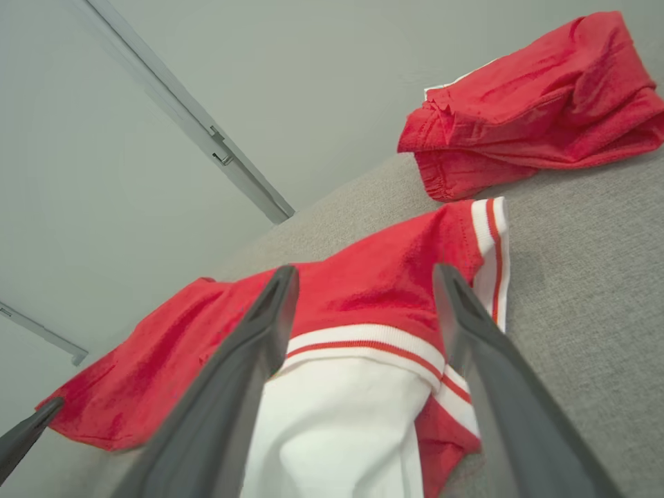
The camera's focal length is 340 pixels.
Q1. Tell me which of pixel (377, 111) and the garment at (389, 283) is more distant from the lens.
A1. Pixel (377, 111)

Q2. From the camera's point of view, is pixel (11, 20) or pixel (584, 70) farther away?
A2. Pixel (11, 20)

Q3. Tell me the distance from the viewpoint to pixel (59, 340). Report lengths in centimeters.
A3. 111.9 cm

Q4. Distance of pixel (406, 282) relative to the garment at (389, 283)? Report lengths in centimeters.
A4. 0.8 cm

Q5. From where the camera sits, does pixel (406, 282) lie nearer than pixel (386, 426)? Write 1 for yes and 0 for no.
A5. 0

